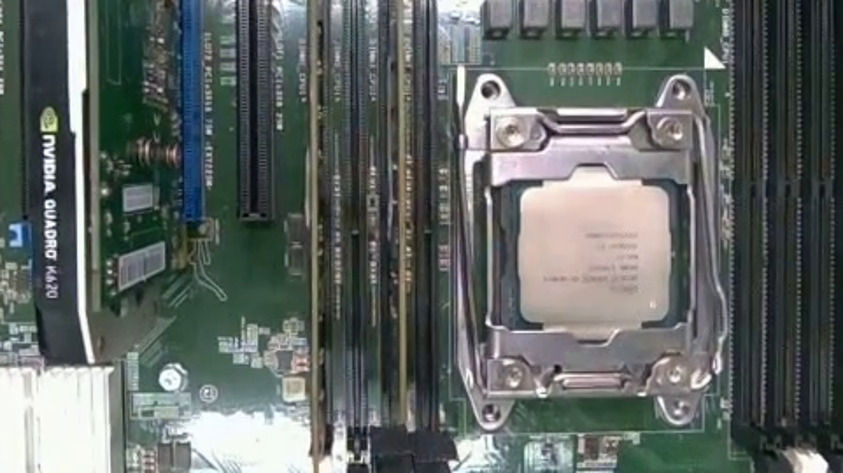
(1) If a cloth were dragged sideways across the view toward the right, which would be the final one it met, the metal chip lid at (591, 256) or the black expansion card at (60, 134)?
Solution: the metal chip lid
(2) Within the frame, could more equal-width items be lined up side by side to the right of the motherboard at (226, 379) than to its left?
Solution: yes
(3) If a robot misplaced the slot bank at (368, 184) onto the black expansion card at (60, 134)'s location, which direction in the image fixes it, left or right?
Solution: right
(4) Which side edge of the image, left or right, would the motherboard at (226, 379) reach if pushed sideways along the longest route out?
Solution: right
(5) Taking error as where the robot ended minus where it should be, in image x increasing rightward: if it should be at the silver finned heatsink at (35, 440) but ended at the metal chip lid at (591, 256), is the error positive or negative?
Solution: positive
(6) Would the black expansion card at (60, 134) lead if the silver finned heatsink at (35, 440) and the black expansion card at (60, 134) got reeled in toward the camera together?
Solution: yes
